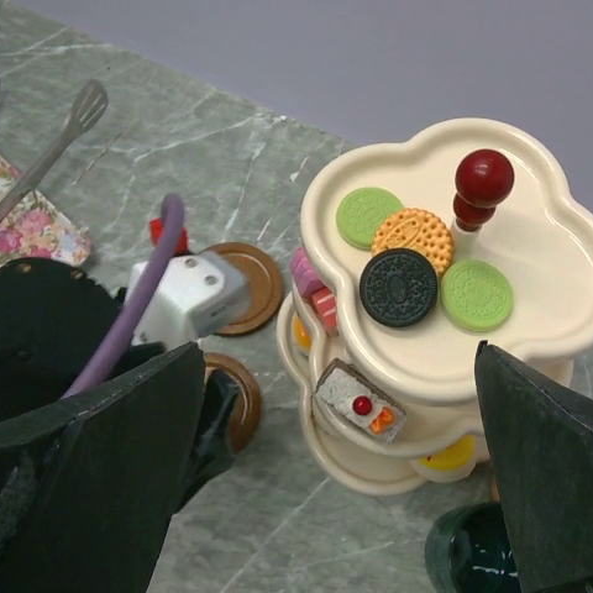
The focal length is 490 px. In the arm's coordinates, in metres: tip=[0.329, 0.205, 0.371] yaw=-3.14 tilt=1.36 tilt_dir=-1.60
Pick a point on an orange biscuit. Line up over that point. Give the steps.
Orange biscuit: pixel (414, 229)
Spot straight below the gripper: (302, 485)
Gap right in the image ~ 0.051 m
Gap up in the image ~ 0.114 m
Image right, in the arm's axes = (cos(yaw), sin(yaw)) = (cos(-3.14), sin(-3.14)) = (-1.000, -0.002)
Image up, in the arm's axes = (-sin(yaw), cos(yaw)) = (0.002, -1.000)
Move = gap right * image right + gap up * image up = 0.051 * (-1.000, -0.002) + 0.114 * (0.002, -1.000) = (-0.051, -0.114) m
Goal = tip + move = (0.329, 0.205) + (-0.051, -0.114) = (0.278, 0.091) m
Length of the move = sqrt((-0.051)**2 + (-0.114)**2) = 0.125 m
Lined up before the move (within 0.02 m)? 0.125 >= 0.02, so no
